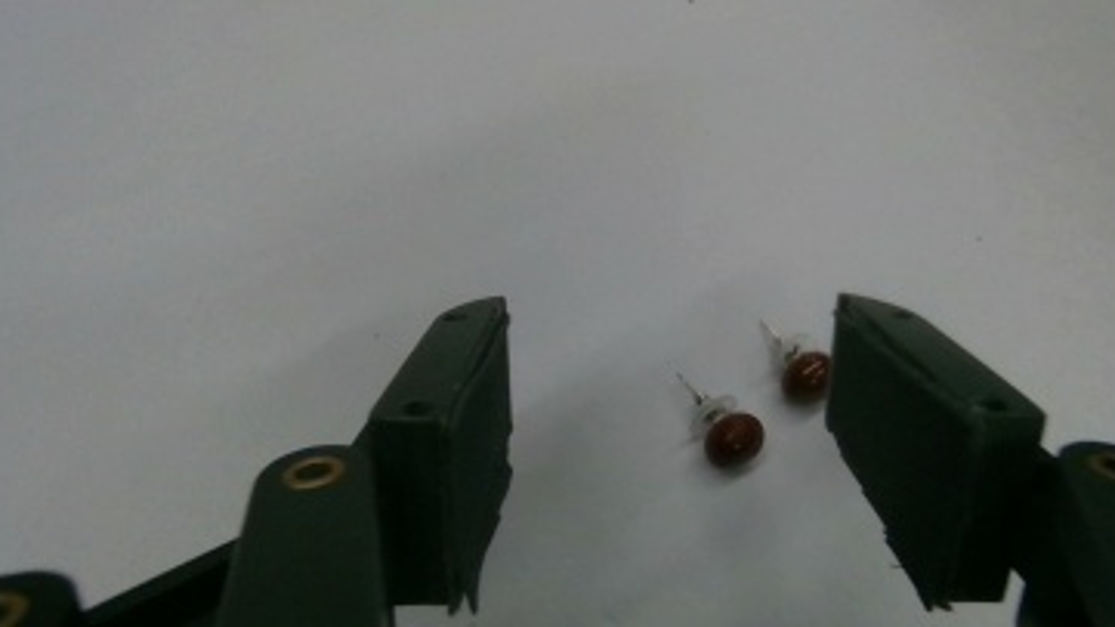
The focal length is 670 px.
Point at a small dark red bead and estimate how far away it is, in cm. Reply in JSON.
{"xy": [733, 440], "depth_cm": 12.1}
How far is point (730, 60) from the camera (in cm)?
17.6
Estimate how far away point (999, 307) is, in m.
0.14
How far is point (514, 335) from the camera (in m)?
0.14
